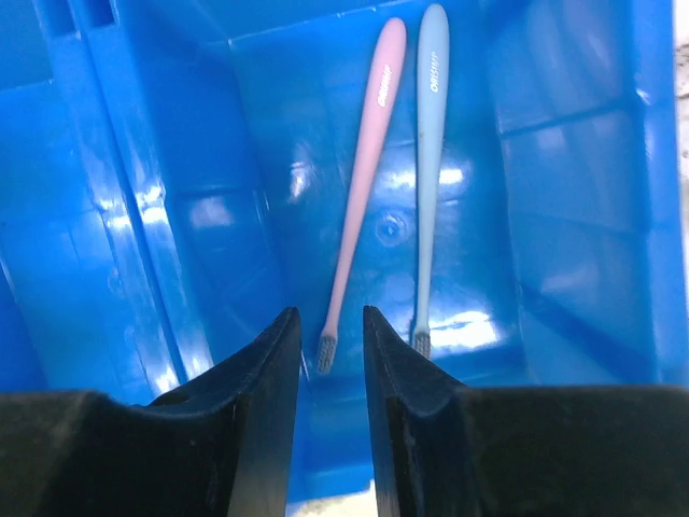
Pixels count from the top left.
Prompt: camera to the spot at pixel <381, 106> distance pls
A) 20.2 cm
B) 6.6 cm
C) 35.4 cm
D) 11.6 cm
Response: A) 20.2 cm

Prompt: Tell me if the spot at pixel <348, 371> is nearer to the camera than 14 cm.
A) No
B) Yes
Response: A) No

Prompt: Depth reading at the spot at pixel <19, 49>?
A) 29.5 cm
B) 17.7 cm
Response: B) 17.7 cm

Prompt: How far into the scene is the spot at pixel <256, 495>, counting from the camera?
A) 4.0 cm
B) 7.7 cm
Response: B) 7.7 cm

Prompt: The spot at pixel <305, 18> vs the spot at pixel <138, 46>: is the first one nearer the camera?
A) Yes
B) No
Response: B) No

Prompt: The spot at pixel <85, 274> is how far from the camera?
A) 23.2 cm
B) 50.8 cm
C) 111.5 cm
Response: A) 23.2 cm

